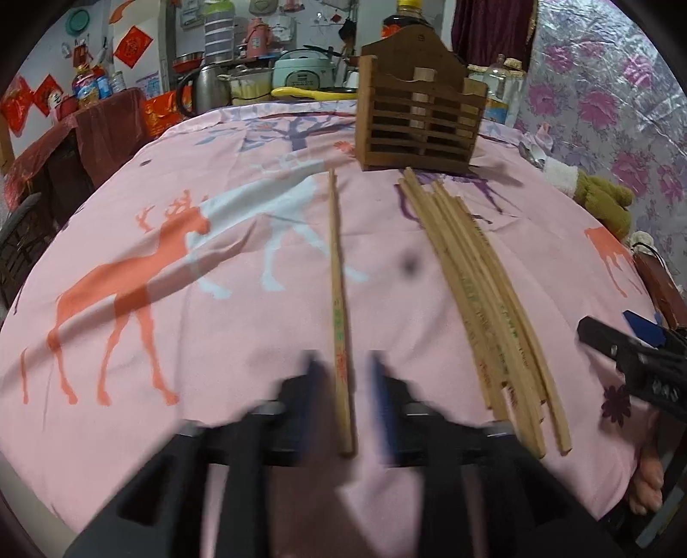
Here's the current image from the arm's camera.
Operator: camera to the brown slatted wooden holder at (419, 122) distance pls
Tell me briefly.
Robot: Looks like 24.3 centimetres.
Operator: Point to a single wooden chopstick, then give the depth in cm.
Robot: (338, 296), 15.5 centimetres
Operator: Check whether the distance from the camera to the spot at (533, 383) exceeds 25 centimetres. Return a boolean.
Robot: False
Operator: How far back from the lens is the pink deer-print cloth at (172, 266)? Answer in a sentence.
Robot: Its depth is about 15.3 centimetres.
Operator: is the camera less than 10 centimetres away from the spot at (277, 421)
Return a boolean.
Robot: True
